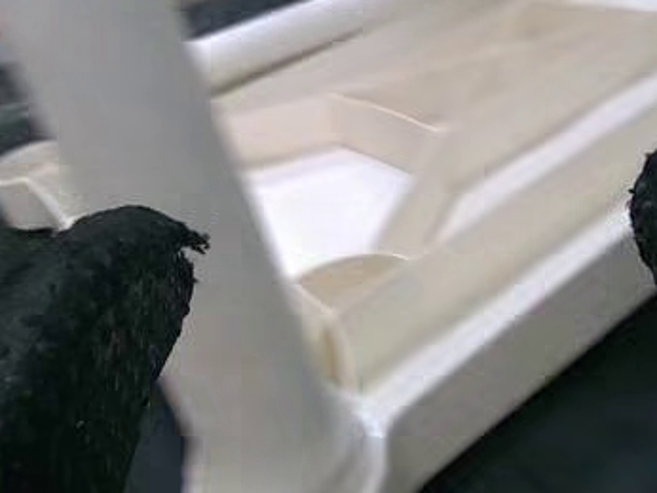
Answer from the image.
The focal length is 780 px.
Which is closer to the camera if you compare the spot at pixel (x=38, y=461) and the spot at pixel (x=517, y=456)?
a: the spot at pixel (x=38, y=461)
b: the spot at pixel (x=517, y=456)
a: the spot at pixel (x=38, y=461)
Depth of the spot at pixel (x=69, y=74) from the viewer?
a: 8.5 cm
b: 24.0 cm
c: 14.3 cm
c: 14.3 cm
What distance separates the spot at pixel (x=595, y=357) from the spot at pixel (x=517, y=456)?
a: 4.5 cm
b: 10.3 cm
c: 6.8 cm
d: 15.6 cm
a: 4.5 cm
